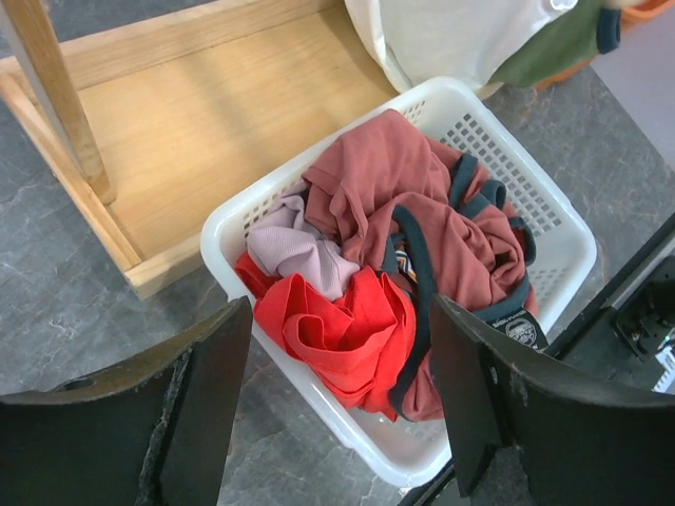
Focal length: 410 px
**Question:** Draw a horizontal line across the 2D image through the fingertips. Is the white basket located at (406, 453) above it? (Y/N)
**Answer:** N.

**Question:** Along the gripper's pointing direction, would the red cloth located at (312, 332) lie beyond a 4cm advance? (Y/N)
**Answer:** Y

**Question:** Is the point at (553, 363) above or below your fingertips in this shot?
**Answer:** The point at (553, 363) appears below the fingertips in the shot.

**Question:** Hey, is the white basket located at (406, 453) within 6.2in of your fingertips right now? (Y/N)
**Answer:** N

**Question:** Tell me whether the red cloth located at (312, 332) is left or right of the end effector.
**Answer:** Left, that's it.

